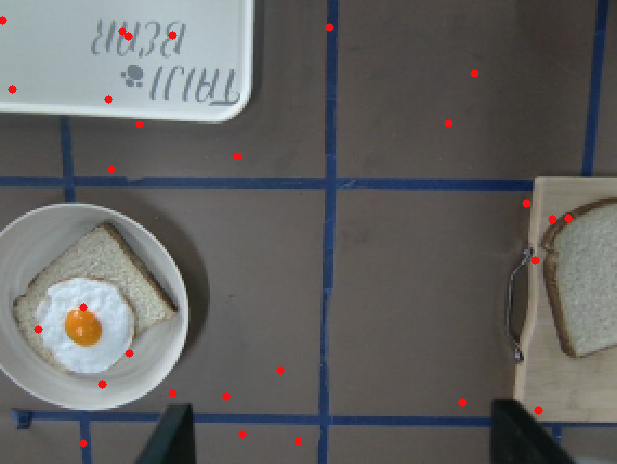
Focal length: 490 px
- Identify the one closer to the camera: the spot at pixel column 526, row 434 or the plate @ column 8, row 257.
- Should be the spot at pixel column 526, row 434.
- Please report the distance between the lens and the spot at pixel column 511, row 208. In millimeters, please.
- Looks like 459 millimeters.
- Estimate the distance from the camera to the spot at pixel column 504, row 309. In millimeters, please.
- Roughly 474 millimeters from the viewpoint.
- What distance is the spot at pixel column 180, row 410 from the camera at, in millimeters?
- The spot at pixel column 180, row 410 sits about 139 millimeters away.
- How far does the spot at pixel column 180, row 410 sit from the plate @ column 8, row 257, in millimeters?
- Looks like 393 millimeters.
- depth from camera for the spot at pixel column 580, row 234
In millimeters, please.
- Maybe 437 millimeters.
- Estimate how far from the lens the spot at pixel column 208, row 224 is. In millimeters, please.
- I'd estimate 460 millimeters.
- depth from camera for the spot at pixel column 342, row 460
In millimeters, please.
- I'd say 500 millimeters.
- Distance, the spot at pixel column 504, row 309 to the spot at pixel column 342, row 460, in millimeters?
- They're about 224 millimeters apart.
